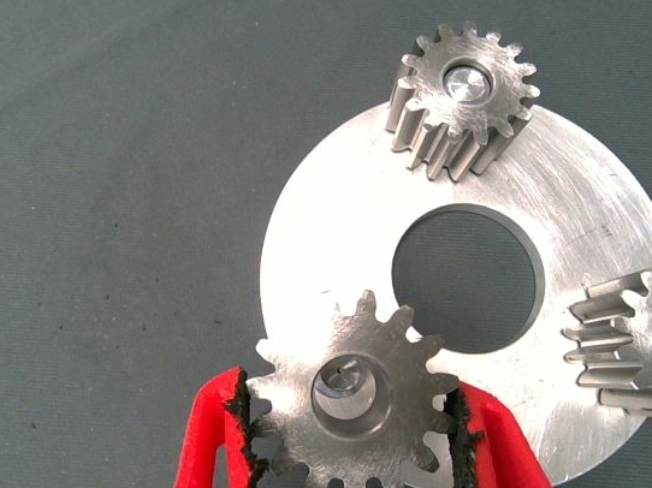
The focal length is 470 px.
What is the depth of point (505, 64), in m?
0.138
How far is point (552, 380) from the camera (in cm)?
14.7
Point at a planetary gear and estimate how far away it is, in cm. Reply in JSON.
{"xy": [626, 335], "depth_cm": 12.8}
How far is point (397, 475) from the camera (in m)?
0.084
